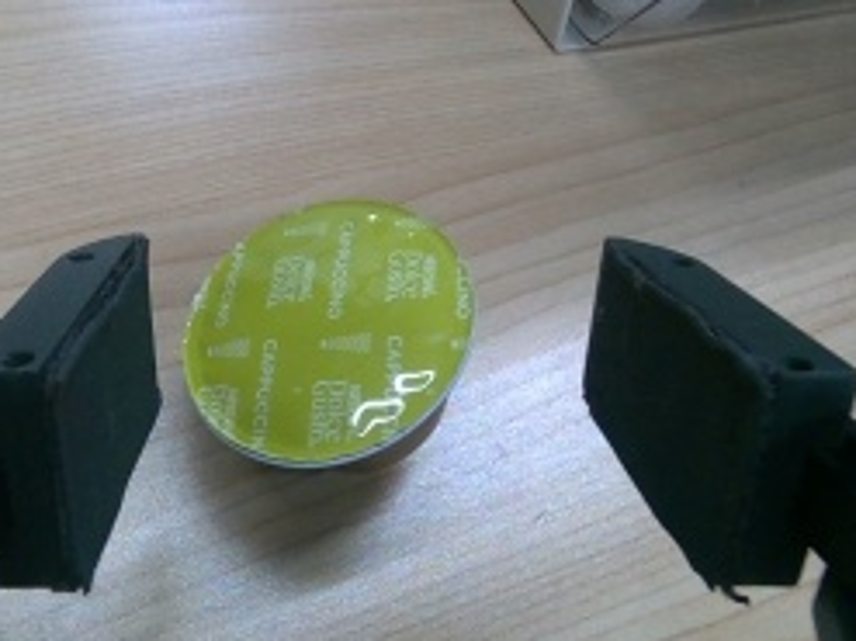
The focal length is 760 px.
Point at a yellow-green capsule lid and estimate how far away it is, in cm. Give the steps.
Pixel: (334, 306)
Opposite edges: (188, 334), (469, 334)
Span in pixels = 469 − 188 = 281 px
Real span ≈ 4.5 cm
Distance from the camera = focal length × real span / span in pixels = 760 × 4.5 / 281 = 12.2 cm
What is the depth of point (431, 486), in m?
0.15
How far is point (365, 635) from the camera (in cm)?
13.7
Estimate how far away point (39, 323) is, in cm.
8.2
